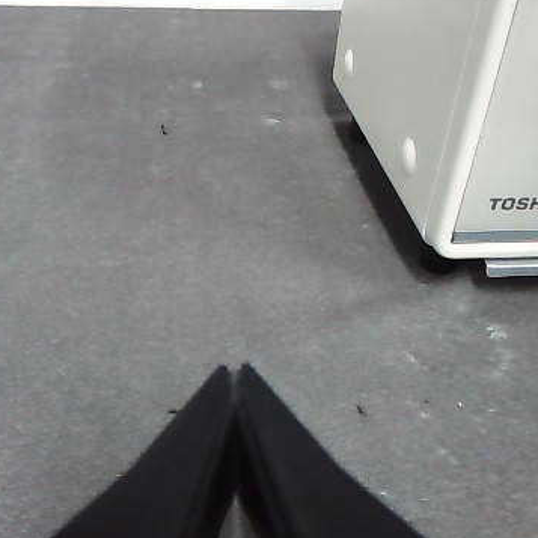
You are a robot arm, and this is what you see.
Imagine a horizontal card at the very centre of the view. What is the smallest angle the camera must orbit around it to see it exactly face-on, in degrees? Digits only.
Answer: 52
